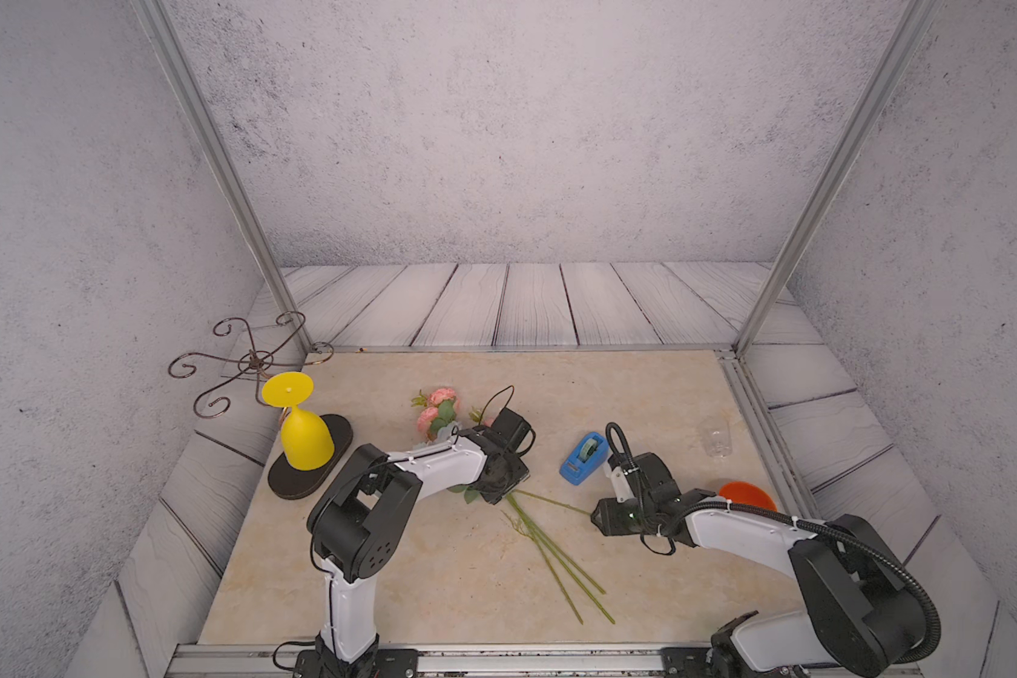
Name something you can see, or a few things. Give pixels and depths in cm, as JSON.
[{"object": "yellow plastic goblet", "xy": [305, 440], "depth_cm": 77.0}, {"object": "wrought iron scroll stand", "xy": [256, 361], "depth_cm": 77.4}]
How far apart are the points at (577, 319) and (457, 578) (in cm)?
70.2
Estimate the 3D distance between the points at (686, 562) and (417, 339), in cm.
84.2
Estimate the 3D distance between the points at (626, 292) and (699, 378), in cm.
29.5
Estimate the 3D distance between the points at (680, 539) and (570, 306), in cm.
67.3
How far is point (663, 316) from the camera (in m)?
1.21
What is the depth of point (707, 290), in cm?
114.2
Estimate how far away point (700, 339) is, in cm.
127.2
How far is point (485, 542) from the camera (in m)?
0.89
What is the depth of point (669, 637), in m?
0.79
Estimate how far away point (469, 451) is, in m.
0.67
